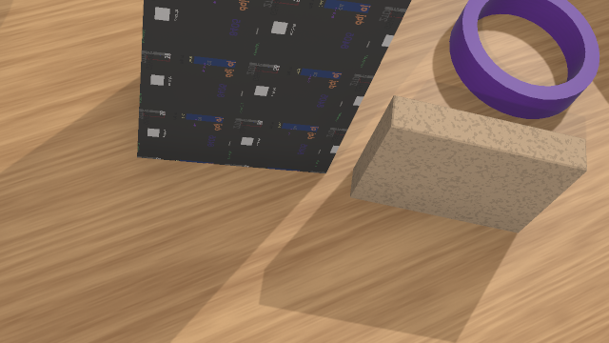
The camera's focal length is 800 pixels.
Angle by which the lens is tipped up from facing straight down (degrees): 30 deg
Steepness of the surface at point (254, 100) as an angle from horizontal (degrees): 90 deg
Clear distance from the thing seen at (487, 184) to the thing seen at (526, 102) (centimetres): 6 centimeters
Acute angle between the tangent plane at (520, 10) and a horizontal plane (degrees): 90 deg
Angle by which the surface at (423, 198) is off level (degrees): 90 deg
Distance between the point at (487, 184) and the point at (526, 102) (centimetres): 10 centimeters
